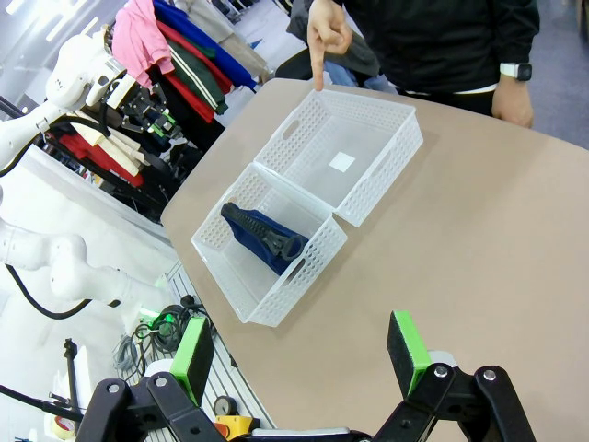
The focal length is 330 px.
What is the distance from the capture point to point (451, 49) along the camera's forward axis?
0.507 meters

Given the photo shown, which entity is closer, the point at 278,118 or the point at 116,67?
the point at 116,67

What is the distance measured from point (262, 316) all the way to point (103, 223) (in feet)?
5.699

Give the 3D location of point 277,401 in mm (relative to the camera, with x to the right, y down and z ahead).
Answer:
(-26, 266, 463)

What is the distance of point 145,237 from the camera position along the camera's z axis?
83.82 inches

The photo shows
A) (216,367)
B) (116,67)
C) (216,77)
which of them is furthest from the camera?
(216,77)

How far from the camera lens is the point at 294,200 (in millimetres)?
639

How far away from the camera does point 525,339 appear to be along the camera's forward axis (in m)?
0.302

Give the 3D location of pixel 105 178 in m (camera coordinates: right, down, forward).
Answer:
(-1.298, -0.338, 2.025)

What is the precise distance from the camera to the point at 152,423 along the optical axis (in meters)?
0.089

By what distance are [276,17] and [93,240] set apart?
3989mm

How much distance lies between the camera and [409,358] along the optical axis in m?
0.103

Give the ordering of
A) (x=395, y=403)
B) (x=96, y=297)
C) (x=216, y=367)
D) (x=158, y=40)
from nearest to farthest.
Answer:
(x=395, y=403), (x=216, y=367), (x=96, y=297), (x=158, y=40)

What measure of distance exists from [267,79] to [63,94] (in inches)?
110.24

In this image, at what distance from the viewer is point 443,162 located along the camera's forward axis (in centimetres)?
49.1

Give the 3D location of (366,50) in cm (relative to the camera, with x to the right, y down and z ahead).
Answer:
(46.7, -114.8, 192.6)

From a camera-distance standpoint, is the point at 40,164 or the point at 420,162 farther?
the point at 40,164

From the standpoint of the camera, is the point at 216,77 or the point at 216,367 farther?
the point at 216,77

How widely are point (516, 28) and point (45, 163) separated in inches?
91.27

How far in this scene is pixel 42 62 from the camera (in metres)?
3.667

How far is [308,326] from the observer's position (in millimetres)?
501

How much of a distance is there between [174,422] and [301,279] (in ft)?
1.442

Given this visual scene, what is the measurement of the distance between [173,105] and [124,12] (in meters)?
0.680
